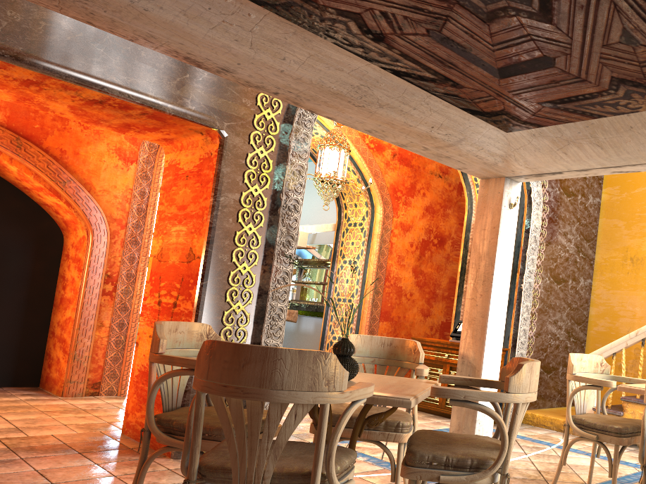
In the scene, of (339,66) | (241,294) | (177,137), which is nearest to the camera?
(339,66)

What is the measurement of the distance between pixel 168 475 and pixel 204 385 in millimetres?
2538

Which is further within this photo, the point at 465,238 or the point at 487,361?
the point at 465,238

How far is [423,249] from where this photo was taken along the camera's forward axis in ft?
36.9

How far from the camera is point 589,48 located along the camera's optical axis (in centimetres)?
242

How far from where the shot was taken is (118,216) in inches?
325

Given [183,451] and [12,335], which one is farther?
[12,335]

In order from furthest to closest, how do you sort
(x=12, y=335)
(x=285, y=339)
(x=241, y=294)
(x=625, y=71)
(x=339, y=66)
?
(x=285, y=339) → (x=12, y=335) → (x=241, y=294) → (x=339, y=66) → (x=625, y=71)

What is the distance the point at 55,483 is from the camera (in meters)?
4.49

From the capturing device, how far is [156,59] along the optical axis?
5186mm

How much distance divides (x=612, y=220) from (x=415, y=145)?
21.0 feet

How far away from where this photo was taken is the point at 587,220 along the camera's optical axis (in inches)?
352

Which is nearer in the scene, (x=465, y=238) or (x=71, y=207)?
(x=71, y=207)

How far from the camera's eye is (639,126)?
3.07 metres

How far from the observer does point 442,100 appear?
11.0 feet

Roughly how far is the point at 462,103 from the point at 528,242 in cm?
515

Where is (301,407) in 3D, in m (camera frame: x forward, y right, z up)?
(2.49, -0.07, -0.67)

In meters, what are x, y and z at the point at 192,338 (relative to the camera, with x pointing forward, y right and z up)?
(4.04, -0.77, -0.60)

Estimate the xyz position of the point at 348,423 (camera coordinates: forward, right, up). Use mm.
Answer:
(3890, 178, -1171)

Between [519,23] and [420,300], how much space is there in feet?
29.9

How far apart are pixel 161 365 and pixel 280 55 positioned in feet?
6.27

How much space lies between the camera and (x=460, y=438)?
3.35m

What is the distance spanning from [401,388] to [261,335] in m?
2.50
